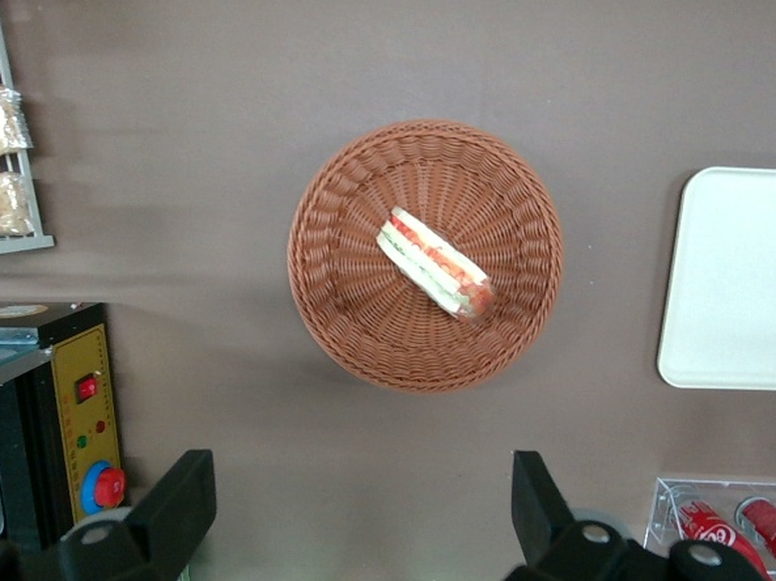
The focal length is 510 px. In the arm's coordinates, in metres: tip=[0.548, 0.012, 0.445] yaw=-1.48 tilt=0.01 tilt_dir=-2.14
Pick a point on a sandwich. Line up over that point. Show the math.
Sandwich: pixel (435, 262)
Spot straight below the gripper: (391, 277)
Error right in the picture ~ 0.046 m
Error up in the picture ~ 0.027 m
Picture right, in the arm's axes = (cos(yaw), sin(yaw)) = (cos(-1.48), sin(-1.48)) = (0.091, -0.996)
Picture up, in the arm's axes = (-sin(yaw), cos(yaw)) = (0.996, 0.091)
Move = error right * picture right + error up * picture up = 0.046 * (0.091, -0.996) + 0.027 * (0.996, 0.091) = (0.031, -0.043) m
New position = tip + move = (0.548, 0.012) + (0.031, -0.043) = (0.579, -0.031) m
Distance to move = sqrt(0.031**2 + (-0.043)**2) = 0.053 m
Lined up to begin with (within 0.02 m)? 0.053 >= 0.02, so no
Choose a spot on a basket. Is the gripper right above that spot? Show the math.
Basket: pixel (338, 250)
Spot straight below the gripper: (391, 277)
Error right in the picture ~ -0.060 m
Error up in the picture ~ 0.033 m
Picture right, in the arm's axes = (cos(yaw), sin(yaw)) = (cos(-1.48), sin(-1.48)) = (0.091, -0.996)
Picture up, in the arm's axes = (-sin(yaw), cos(yaw)) = (0.996, 0.091)
Move = error right * picture right + error up * picture up = -0.060 * (0.091, -0.996) + 0.033 * (0.996, 0.091) = (0.027, 0.063) m
New position = tip + move = (0.548, 0.012) + (0.027, 0.063) = (0.575, 0.075) m
Distance to move = sqrt(0.027**2 + 0.063**2) = 0.069 m
Lined up (within 0.02 m)? 0.069 >= 0.02, so no
